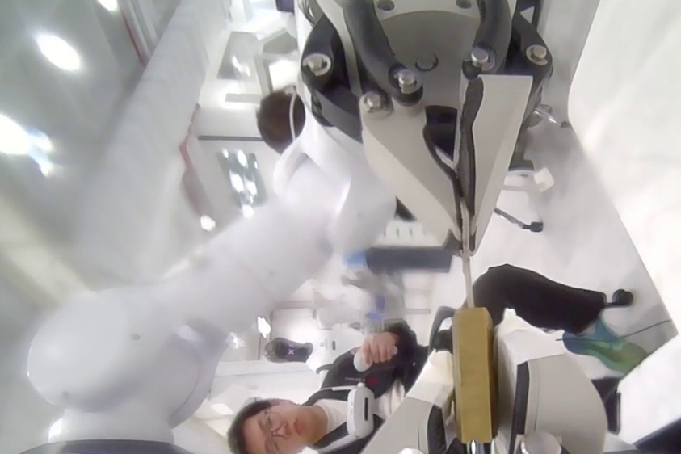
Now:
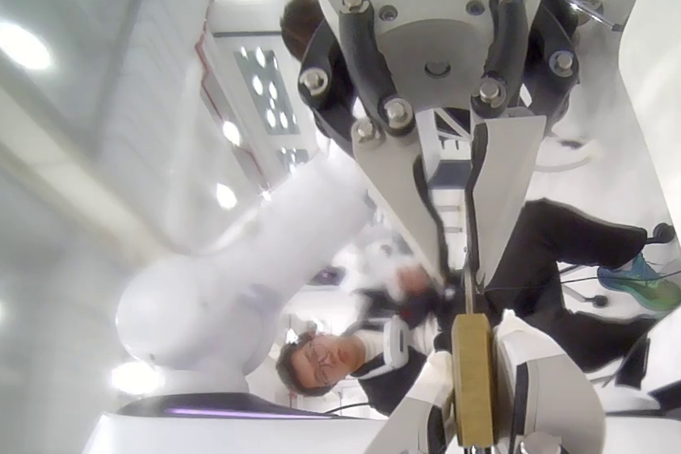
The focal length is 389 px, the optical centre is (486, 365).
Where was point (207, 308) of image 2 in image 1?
[134, 345]
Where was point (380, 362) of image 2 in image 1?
[343, 432]
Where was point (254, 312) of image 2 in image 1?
[192, 357]
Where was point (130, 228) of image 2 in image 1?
hidden
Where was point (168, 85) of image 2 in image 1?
[148, 178]
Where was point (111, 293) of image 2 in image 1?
hidden
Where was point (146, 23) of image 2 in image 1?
[132, 122]
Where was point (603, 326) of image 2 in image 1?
hidden
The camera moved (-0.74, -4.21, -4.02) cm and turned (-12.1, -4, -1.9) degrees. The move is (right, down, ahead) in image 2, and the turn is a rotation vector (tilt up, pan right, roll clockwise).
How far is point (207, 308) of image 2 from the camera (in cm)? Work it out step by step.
Match in image 1: (134, 345)
Lens distortion: too large to triangulate
Depth ≈ 37.4 cm
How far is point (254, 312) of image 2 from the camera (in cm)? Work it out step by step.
Match in image 1: (192, 357)
Lens distortion: too large to triangulate
Depth ≈ 42.0 cm
